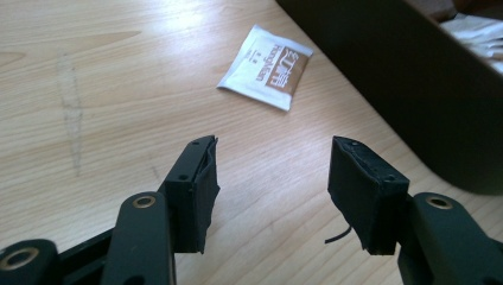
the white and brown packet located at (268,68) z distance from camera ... 17.6 cm.
